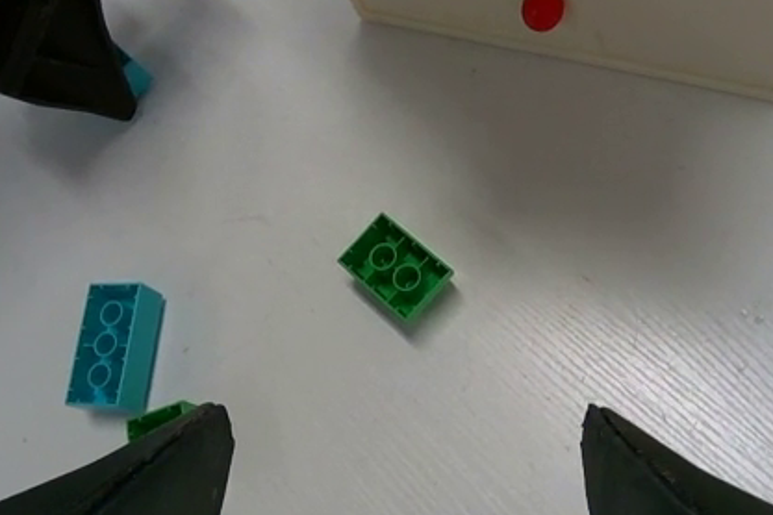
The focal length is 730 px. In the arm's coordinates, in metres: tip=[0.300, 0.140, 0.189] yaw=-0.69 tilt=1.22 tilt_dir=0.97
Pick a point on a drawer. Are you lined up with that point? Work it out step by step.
Drawer: at (697, 17)
Spot straight below the gripper: (517, 507)
Error right in the image ≈ 0.088 m
Error up in the image ≈ 0.193 m
Image right, in the arm's axes = (cos(yaw), sin(yaw)) = (cos(-0.69), sin(-0.69)) = (0.771, -0.637)
Image up, in the arm's axes = (-sin(yaw), cos(yaw)) = (0.637, 0.771)
Move = error right × image right + error up × image up = 0.088 × (0.771, -0.637) + 0.193 × (0.637, 0.771) = (0.191, 0.093) m
Goal = tip + move = (0.300, 0.140) + (0.191, 0.093) = (0.491, 0.233) m
Distance to move = √(0.191² + 0.093²) = 0.212 m
Lined up (within 0.02 m)? 0.212 ≥ 0.02, so no
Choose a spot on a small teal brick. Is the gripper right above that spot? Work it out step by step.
Small teal brick: at (125, 312)
Spot straight below the gripper: (517, 507)
Error right in the image ≈ -0.193 m
Error up in the image ≈ 0.097 m
Image right, in the arm's axes = (cos(yaw), sin(yaw)) = (cos(-0.69), sin(-0.69)) = (0.771, -0.637)
Image up, in the arm's axes = (-sin(yaw), cos(yaw)) = (0.637, 0.771)
Move = error right × image right + error up × image up = -0.193 × (0.771, -0.637) + 0.097 × (0.637, 0.771) = (-0.087, 0.198) m
Goal = tip + move = (0.300, 0.140) + (-0.087, 0.198) = (0.213, 0.338) m
Distance to move = √((-0.087)² + 0.198²) = 0.216 m
Lined up (within 0.02 m)? 0.216 ≥ 0.02, so no
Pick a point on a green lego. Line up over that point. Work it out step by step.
Green lego: at (388, 258)
Spot straight below the gripper: (517, 507)
Error right in the image ≈ -0.056 m
Error up in the image ≈ 0.115 m
Image right, in the arm's axes = (cos(yaw), sin(yaw)) = (cos(-0.69), sin(-0.69)) = (0.771, -0.637)
Image up, in the arm's axes = (-sin(yaw), cos(yaw)) = (0.637, 0.771)
Move = error right × image right + error up × image up = -0.056 × (0.771, -0.637) + 0.115 × (0.637, 0.771) = (0.030, 0.124) m
Goal = tip + move = (0.300, 0.140) + (0.030, 0.124) = (0.330, 0.264) m
Distance to move = √(0.030² + 0.124²) = 0.128 m
Lined up before the move (within 0.02 m)? 0.128 ≥ 0.02, so no
